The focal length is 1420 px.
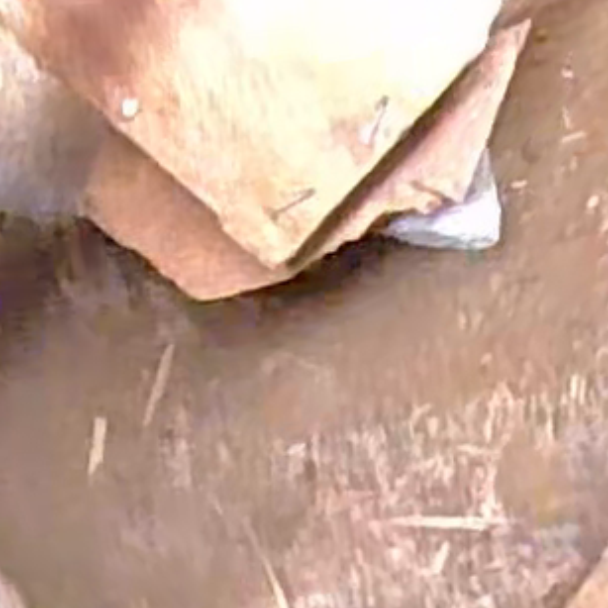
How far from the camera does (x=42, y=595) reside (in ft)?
1.928

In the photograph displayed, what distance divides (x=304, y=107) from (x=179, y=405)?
0.187 meters

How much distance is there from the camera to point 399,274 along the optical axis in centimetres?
58.9

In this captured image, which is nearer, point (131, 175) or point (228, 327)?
point (131, 175)

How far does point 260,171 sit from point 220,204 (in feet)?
0.052

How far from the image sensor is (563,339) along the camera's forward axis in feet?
1.944

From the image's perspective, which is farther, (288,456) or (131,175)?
(288,456)

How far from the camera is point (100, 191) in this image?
1.520 ft

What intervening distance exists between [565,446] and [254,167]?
0.762ft

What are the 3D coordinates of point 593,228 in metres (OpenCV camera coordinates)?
(0.118, -0.031, 0.584)

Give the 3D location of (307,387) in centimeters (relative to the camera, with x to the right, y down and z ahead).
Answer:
(0.1, 3.4, 58.8)

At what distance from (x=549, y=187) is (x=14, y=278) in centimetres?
21.9

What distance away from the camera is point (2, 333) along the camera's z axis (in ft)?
1.855

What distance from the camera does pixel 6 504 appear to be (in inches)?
22.73

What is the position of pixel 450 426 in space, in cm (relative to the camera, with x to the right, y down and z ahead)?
(6.1, 5.1, 60.0)

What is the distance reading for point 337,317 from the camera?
0.587 meters

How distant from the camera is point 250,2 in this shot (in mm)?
424

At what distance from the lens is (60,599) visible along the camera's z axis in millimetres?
590

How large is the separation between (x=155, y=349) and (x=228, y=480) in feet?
0.210

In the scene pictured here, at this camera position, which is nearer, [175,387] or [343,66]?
[343,66]

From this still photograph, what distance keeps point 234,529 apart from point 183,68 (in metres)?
0.235
